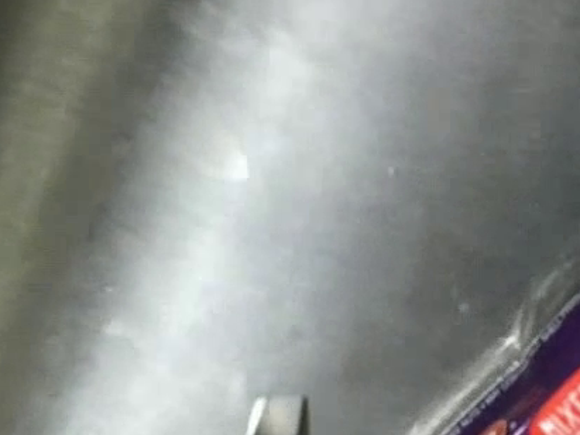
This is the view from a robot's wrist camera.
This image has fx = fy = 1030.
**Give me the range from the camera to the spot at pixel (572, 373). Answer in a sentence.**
Judging by eye, the spot at pixel (572, 373) is 18.9 cm from the camera.

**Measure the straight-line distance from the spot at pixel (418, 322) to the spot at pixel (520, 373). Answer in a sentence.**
The vector from the spot at pixel (418, 322) to the spot at pixel (520, 373) has a length of 2.3 cm.

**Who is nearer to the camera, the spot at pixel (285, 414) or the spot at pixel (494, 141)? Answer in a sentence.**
Looking at the spot at pixel (285, 414) and the spot at pixel (494, 141), the camera sits closer to the spot at pixel (285, 414).

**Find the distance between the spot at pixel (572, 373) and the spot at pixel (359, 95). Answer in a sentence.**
A straight line from the spot at pixel (572, 373) to the spot at pixel (359, 95) would be 6.7 cm long.

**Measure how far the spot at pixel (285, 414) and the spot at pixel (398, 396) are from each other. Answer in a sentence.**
In the real scene, the spot at pixel (285, 414) and the spot at pixel (398, 396) are separated by 6.8 cm, point to point.

